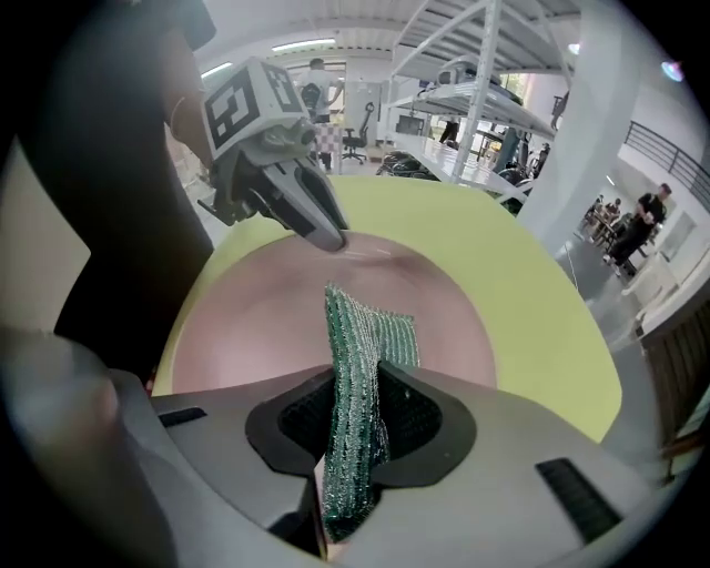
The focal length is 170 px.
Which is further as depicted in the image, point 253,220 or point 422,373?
point 253,220

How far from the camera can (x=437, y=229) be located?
25.8 centimetres

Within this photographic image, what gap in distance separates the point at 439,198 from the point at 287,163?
328mm

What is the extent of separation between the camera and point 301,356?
0.437 feet

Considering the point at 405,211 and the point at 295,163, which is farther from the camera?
the point at 405,211

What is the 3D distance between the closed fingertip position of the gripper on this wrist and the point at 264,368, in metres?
0.082

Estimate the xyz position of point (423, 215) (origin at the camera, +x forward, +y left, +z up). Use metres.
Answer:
(0.282, -0.111, 0.121)

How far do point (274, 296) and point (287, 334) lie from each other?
4.5cm

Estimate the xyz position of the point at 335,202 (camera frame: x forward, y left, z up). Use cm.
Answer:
(18.4, 3.1, 9.4)

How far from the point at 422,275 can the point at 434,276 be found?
0.041 feet

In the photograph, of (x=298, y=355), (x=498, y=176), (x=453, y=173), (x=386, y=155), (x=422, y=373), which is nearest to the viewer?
(x=422, y=373)

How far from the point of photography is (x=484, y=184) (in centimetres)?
64.1

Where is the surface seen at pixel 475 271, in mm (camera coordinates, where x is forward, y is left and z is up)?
(201, -153, 15)

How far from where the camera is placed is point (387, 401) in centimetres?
8.5

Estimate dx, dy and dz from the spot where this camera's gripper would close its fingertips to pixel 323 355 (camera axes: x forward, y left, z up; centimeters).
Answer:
(2.8, 2.6, -0.9)

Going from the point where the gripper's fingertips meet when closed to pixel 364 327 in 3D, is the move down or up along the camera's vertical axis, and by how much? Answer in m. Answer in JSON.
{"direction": "up", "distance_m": 0.023}

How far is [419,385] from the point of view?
71mm

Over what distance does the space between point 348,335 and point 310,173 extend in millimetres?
173

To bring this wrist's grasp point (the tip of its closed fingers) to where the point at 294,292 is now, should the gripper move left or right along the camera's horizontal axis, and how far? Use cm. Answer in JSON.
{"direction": "left", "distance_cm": 6.4}

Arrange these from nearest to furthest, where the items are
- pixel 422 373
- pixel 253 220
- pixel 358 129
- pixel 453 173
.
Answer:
pixel 422 373 → pixel 253 220 → pixel 453 173 → pixel 358 129

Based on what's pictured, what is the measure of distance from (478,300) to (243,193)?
27.7 centimetres

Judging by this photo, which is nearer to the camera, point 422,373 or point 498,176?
point 422,373

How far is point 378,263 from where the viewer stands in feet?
0.596

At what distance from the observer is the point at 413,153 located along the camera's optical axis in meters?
1.046

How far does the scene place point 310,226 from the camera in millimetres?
150

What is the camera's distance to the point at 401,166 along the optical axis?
5.677ft

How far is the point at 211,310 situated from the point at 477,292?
292 millimetres
